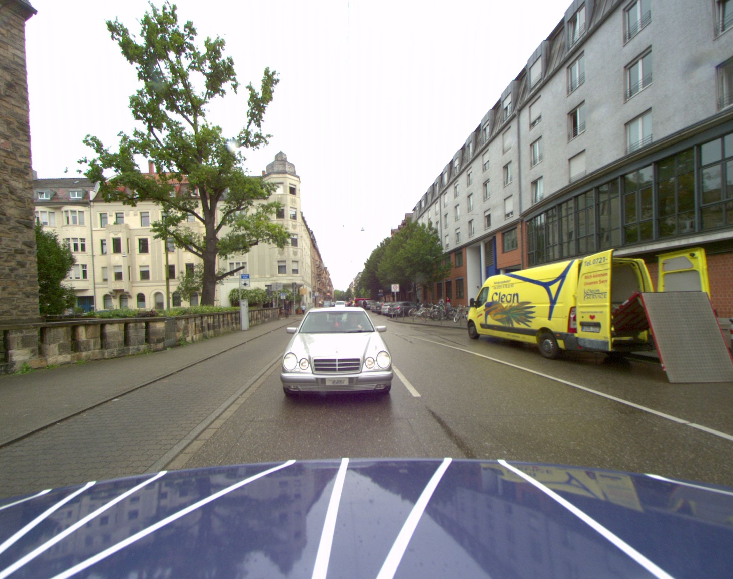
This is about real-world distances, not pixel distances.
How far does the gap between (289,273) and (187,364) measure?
32.2 metres

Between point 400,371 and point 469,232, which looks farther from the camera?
point 469,232

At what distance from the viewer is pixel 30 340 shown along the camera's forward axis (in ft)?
20.7

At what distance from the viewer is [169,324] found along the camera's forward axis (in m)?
9.99

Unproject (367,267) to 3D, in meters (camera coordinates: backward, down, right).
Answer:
(-60.50, -4.28, -0.06)

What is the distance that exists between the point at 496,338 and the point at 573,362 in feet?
8.23

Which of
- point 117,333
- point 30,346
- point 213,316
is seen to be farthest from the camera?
point 213,316

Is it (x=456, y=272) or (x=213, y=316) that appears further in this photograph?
(x=456, y=272)

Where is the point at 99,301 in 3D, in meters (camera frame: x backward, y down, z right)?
(-37.96, 1.55, -35.44)

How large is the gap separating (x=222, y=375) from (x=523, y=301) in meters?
8.33

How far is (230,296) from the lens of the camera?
39.0m

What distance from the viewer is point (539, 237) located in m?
22.1

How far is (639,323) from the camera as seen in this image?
672cm

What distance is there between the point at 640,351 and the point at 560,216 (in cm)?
1432

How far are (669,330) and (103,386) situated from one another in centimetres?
1089

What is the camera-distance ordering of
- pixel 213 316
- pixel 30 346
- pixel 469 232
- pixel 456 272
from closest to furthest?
1. pixel 30 346
2. pixel 213 316
3. pixel 469 232
4. pixel 456 272

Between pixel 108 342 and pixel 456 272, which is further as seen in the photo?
pixel 456 272

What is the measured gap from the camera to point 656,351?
568 cm

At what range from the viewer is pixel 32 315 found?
339 inches

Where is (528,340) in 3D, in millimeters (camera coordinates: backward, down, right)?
(-8678, 1444, 4454)

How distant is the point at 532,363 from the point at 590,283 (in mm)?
2664

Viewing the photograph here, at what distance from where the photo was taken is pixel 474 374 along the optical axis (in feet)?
23.0

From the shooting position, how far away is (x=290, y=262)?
39.6 metres
